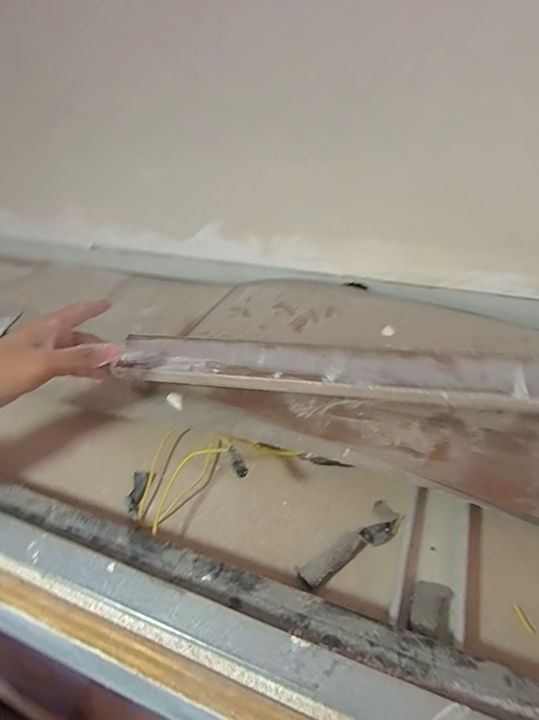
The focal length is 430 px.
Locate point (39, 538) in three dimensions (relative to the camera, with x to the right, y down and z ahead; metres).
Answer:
(-0.173, 0.134, 0.321)

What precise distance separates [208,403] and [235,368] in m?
0.058

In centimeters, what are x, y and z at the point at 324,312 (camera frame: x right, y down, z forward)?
(7.1, -6.2, 55.4)

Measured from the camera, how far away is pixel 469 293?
564 mm

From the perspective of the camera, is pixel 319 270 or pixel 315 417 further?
pixel 319 270

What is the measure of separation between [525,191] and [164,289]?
21.21 inches

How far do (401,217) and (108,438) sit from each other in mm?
476

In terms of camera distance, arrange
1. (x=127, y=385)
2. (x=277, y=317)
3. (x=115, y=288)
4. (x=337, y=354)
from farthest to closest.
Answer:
(x=115, y=288)
(x=277, y=317)
(x=127, y=385)
(x=337, y=354)

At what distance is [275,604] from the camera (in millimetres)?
302

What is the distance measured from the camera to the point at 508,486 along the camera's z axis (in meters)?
0.359

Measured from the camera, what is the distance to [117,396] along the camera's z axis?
509mm

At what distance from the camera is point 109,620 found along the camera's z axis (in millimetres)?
281

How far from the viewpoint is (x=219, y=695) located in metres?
0.244

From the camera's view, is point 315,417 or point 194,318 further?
point 194,318

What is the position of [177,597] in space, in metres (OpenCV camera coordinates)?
(-0.061, 0.157, 0.284)

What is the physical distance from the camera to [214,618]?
0.893ft

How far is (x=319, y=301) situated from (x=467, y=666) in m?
0.417

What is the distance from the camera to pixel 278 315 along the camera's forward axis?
566mm

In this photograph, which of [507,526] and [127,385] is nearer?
[507,526]

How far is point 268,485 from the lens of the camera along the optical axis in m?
0.426

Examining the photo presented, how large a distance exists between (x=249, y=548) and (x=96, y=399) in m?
0.257

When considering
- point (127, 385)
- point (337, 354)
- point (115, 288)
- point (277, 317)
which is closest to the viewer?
point (337, 354)

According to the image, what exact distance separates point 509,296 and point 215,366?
394mm
